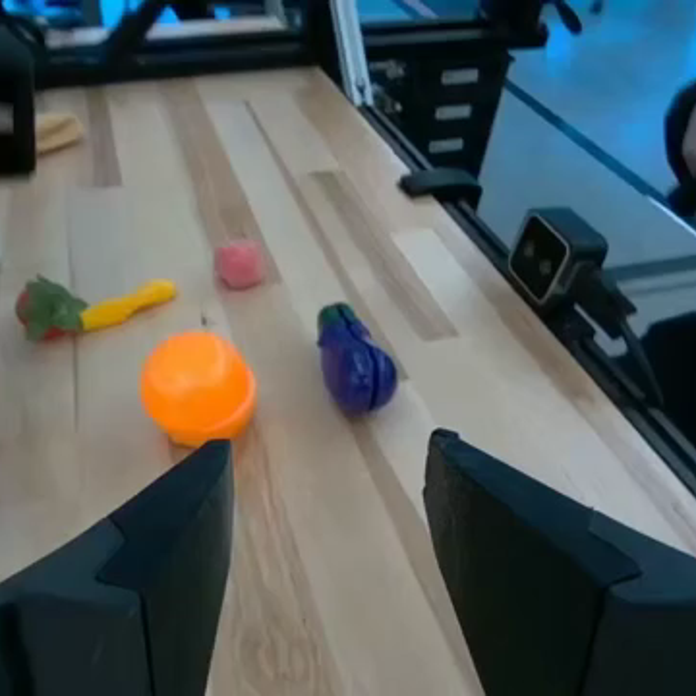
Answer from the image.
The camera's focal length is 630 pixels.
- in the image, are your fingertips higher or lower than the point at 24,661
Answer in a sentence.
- The fingertips are higher in the image.
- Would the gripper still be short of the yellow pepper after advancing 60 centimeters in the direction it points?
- No
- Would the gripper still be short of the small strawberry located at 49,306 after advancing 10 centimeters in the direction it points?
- Yes
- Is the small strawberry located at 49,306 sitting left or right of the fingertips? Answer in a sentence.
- With the gripper as reference, the small strawberry located at 49,306 sits to the left.
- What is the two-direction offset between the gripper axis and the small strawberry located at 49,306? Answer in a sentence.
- To center the small strawberry located at 49,306 on the tool axis, the gripper moves 13.2 centimeters to the left and 3.8 centimeters down.
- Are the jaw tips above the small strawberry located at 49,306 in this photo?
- No.
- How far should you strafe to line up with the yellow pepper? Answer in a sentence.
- Compared with the fingertips, the yellow pepper sits off to the side by 10.4 centimeters to the left.
